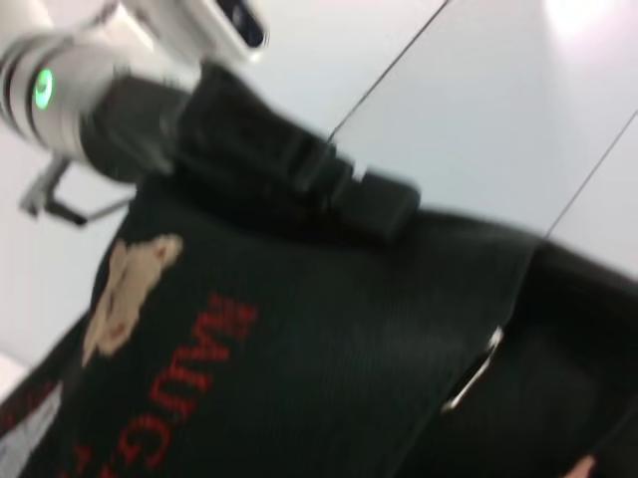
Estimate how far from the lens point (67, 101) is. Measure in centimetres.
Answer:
approximately 24.1 centimetres
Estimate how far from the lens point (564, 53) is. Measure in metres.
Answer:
approximately 0.802 metres
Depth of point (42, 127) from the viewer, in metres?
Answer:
approximately 0.255 metres
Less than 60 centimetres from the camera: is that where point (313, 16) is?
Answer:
no
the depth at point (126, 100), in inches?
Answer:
approximately 8.7 inches
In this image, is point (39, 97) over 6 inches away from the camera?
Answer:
yes
